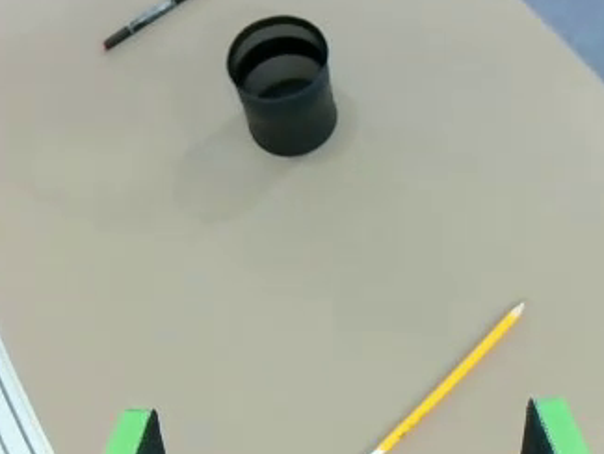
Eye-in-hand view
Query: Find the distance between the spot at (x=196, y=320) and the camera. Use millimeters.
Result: 559 millimeters
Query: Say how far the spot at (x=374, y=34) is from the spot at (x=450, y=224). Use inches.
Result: 8.2 inches
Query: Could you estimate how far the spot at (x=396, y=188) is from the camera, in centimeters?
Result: 57.9 centimeters
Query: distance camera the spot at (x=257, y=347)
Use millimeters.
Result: 545 millimeters
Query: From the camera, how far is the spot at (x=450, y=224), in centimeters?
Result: 56.1 centimeters
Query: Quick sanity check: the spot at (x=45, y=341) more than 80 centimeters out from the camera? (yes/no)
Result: No
